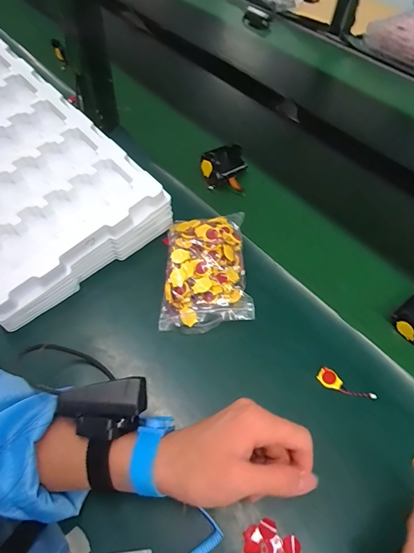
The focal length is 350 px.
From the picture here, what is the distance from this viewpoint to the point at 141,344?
1.355ft

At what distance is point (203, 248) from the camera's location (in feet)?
1.46

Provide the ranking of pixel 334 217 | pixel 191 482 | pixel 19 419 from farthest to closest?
pixel 334 217
pixel 19 419
pixel 191 482

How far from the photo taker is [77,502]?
0.31 meters

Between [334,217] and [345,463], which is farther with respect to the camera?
[334,217]

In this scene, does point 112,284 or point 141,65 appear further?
point 141,65

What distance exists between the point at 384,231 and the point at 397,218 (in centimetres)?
3.5

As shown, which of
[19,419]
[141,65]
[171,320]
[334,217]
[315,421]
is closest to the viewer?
[19,419]

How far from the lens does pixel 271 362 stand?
40.5 centimetres

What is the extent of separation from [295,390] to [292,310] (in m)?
0.09

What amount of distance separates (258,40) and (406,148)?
19.39 inches

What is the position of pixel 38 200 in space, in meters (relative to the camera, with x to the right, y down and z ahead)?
(-0.211, -0.095, 0.444)

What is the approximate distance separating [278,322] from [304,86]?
0.83m

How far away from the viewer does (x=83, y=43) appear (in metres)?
0.49

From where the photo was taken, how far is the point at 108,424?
281 mm

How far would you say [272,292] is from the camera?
441mm

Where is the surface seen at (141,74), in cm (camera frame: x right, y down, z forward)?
(-17.6, -54.5, 95.7)

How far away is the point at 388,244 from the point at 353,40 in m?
0.52

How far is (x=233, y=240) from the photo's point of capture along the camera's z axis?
469 millimetres

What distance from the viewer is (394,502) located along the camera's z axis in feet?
1.05

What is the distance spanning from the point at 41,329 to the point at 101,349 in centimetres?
8.3

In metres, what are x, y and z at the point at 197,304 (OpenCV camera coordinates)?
(-0.011, 0.034, 0.424)

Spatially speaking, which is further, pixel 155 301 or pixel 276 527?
pixel 155 301
